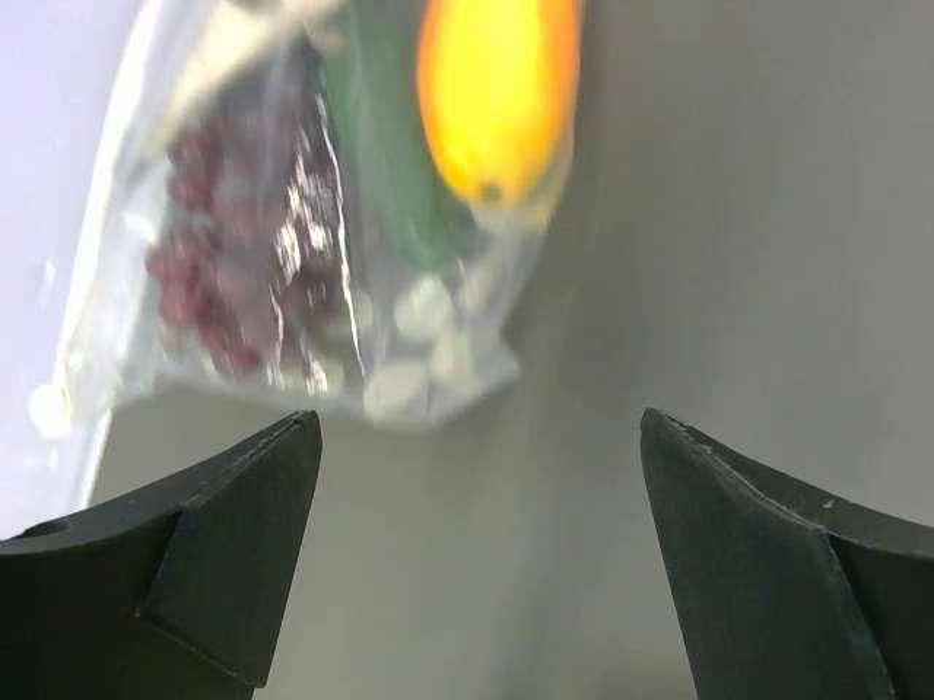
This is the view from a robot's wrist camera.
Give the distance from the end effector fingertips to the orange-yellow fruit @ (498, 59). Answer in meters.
0.118 meters.
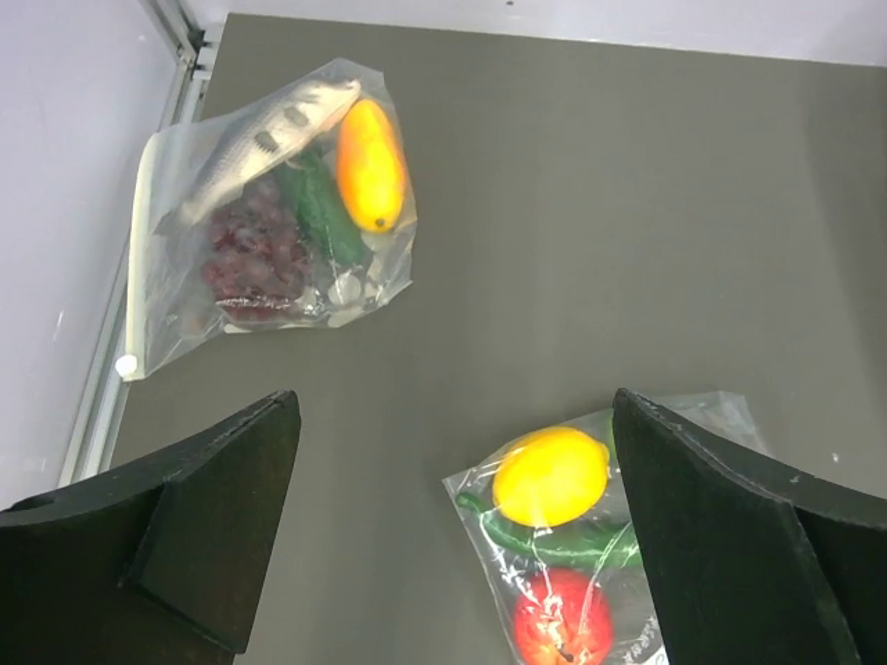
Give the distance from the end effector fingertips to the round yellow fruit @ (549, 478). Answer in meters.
0.246 meters.
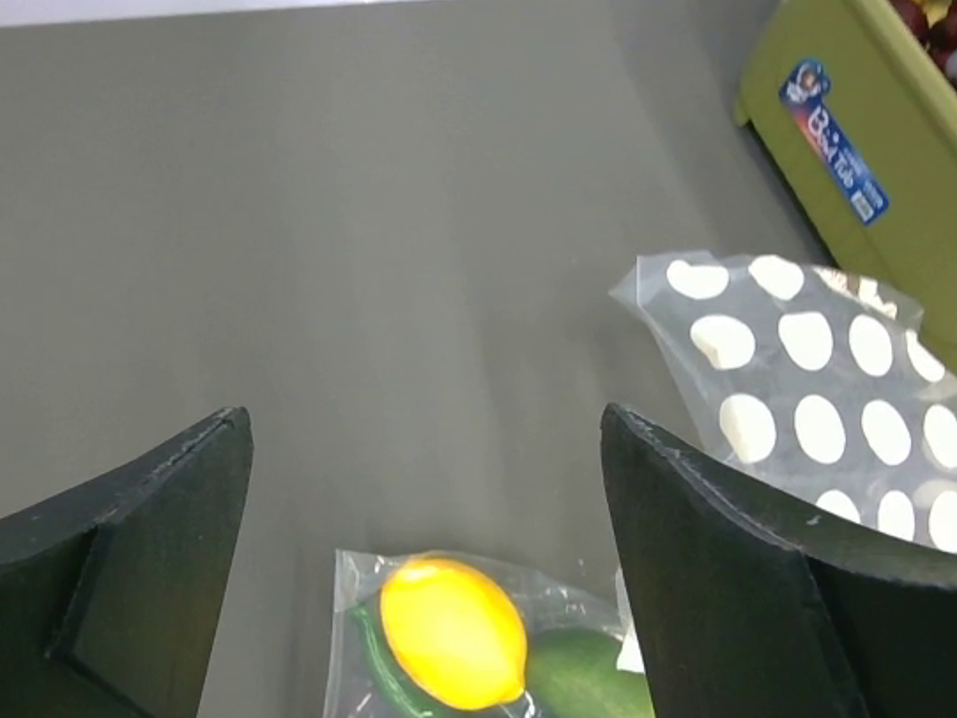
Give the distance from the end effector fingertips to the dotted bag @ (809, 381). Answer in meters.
0.237 meters.
